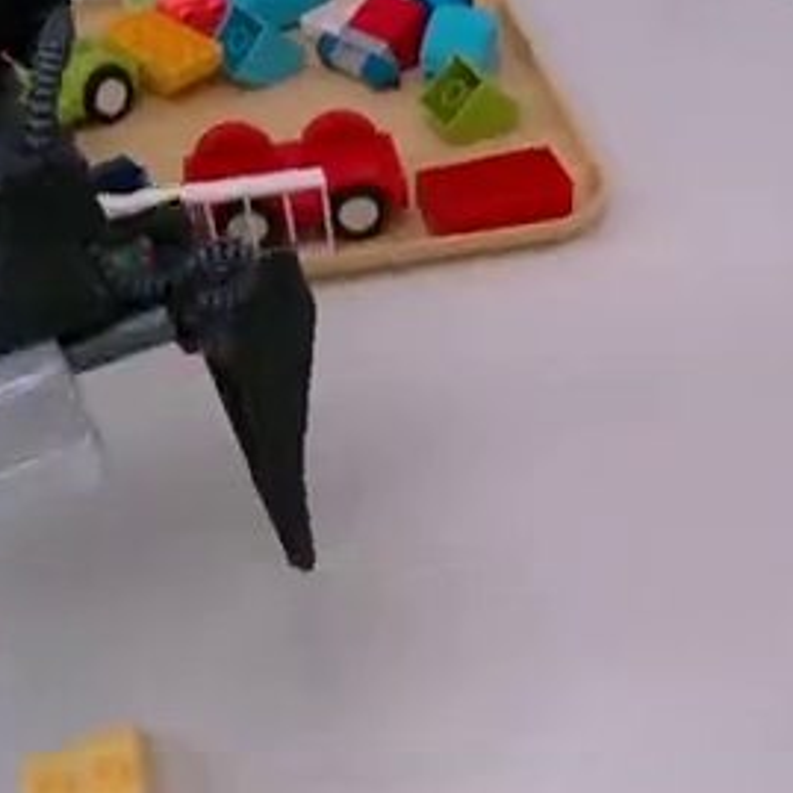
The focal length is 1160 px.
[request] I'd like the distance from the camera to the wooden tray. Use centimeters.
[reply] approx. 56.9cm
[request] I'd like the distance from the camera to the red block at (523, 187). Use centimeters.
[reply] approx. 50.9cm
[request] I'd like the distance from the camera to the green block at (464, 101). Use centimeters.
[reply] approx. 55.9cm
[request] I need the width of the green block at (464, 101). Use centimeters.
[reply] approx. 4.0cm
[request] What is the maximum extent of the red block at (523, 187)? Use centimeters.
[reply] approx. 6.8cm
